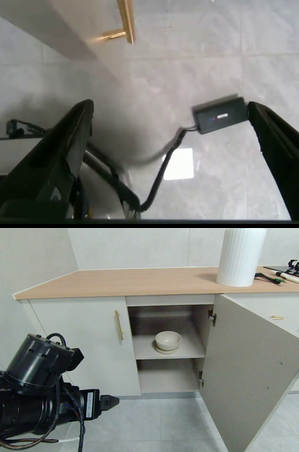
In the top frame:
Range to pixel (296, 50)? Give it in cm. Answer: 83.3 cm
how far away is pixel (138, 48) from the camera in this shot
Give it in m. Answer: 0.815 m
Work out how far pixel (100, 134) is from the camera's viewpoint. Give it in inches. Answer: 32.6 in
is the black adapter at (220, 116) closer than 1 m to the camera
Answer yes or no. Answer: Yes
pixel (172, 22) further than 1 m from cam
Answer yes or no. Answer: No
